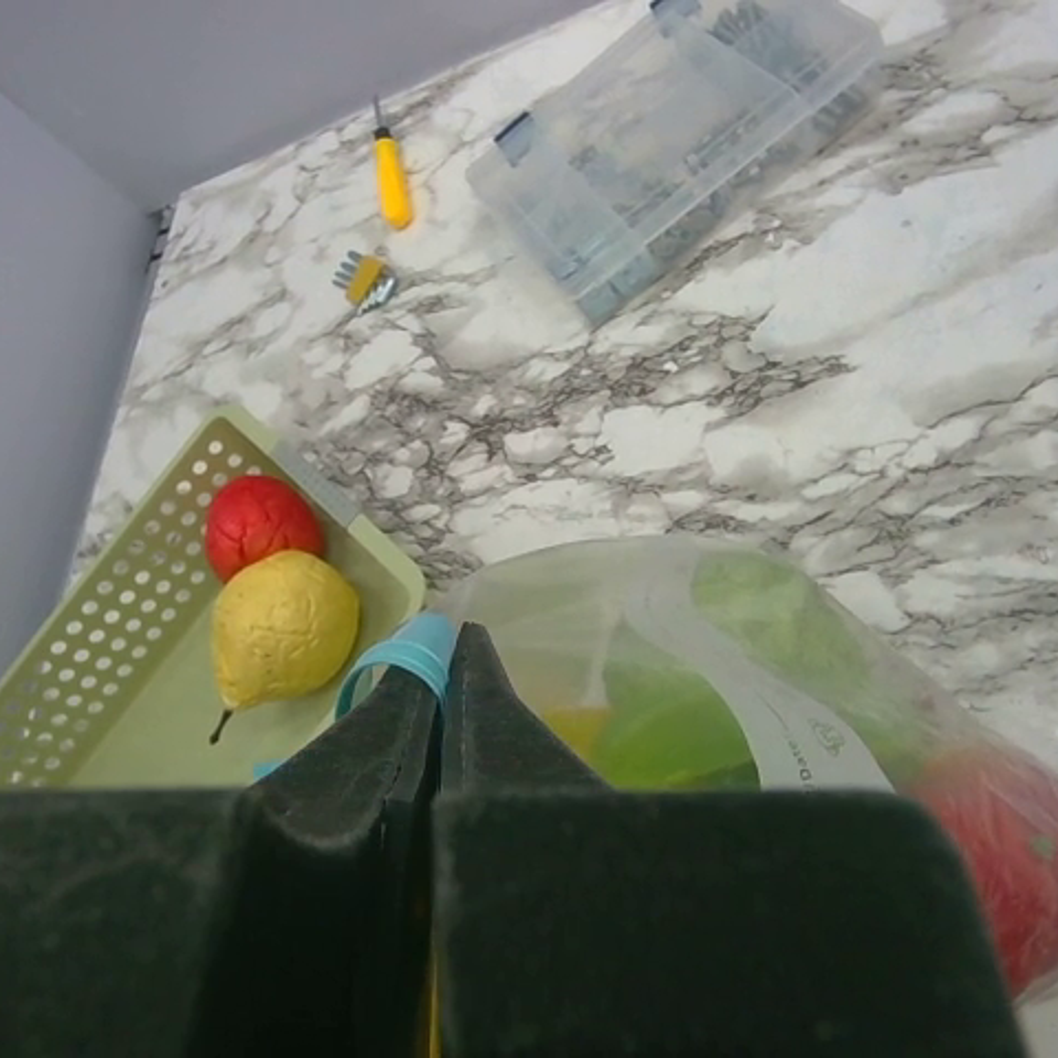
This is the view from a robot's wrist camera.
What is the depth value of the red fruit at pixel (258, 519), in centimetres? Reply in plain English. The red fruit at pixel (258, 519) is at a depth of 47.4 cm.
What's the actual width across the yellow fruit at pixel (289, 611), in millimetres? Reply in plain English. Width-wise, the yellow fruit at pixel (289, 611) comes in at 76 mm.
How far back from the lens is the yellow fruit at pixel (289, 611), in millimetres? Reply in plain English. The estimated depth of the yellow fruit at pixel (289, 611) from the camera is 432 mm.
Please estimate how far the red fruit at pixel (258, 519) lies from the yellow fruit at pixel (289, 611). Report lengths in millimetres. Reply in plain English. The red fruit at pixel (258, 519) and the yellow fruit at pixel (289, 611) are 69 mm apart.
